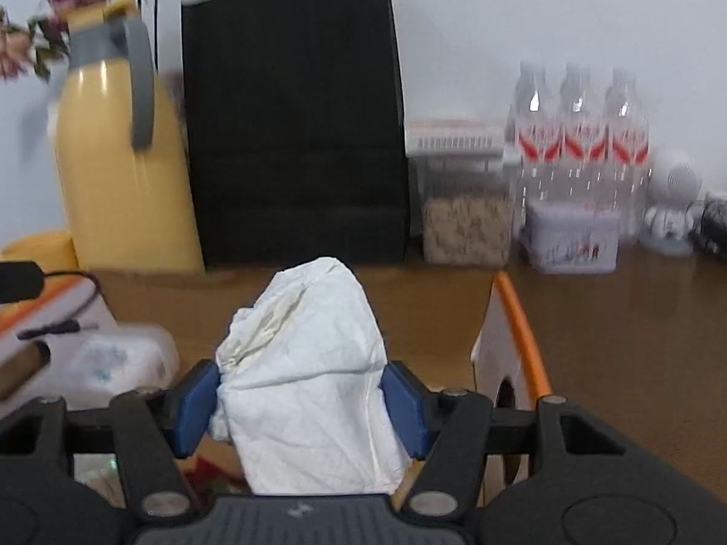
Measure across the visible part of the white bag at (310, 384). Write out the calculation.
Actual span ≈ 4.8 cm
Opposite edges: (218, 404), (382, 370)
Span in the image = √((382 − 218)² + (404 − 370)²) = 167 px
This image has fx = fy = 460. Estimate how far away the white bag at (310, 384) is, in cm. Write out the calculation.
Depth = focal length × actual span / span in the image = 460 × 4.8 / 167 = 13.2 cm
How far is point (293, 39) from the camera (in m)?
0.46
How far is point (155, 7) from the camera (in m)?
0.56
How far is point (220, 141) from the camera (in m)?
0.52
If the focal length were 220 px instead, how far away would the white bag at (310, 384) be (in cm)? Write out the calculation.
Depth = focal length × actual span / span in the image = 220 × 4.8 / 167 = 6.3 cm
